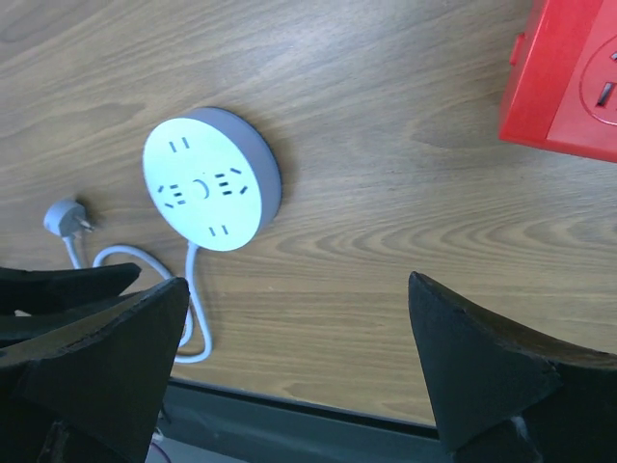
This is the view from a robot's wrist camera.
Is the round white socket's pixel x-coordinate less than half the image width?
Yes.
If the image is split into two equal columns numbered 0 and 1 from the right, which holds the round white socket, column 0 or column 1?
Column 1.
Sorting objects by depth in ascending order, with depth measured from the camera, which comes first, the red block located at x=560, y=98 or the round white socket?
The red block.
Which direction, left or right, would a camera pan that heads away from the red block located at x=560, y=98?
Left.
